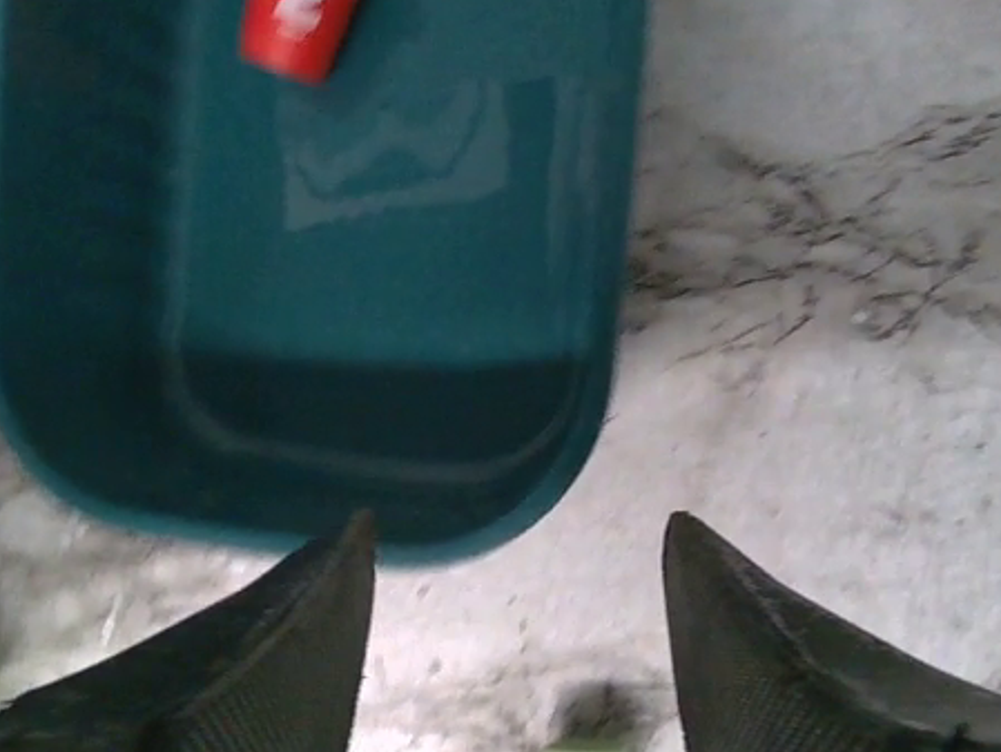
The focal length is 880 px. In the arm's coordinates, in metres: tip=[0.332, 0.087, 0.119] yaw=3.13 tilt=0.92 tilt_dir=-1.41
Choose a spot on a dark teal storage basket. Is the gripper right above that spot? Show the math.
Dark teal storage basket: at (275, 306)
Where the gripper would land: (549, 523)
Gap right in the image: about -0.098 m
Gap up in the image: about 0.061 m
Image right, in the arm's axes = (cos(yaw), sin(yaw)) = (cos(3.13), sin(3.13)) = (-1.000, 0.012)
Image up, in the arm's axes = (-sin(yaw), cos(yaw)) = (-0.012, -1.000)
Move = gap right * image right + gap up * image up = -0.098 * (-1.000, 0.012) + 0.061 * (-0.012, -1.000) = (0.097, -0.062) m
Target = tip + move = (0.332, 0.087) + (0.097, -0.062) = (0.429, 0.025) m
Distance to move = sqrt(0.097^2 + (-0.062)^2) = 0.115 m
Lined up (within 0.02 m)? 0.115 >= 0.02, so no
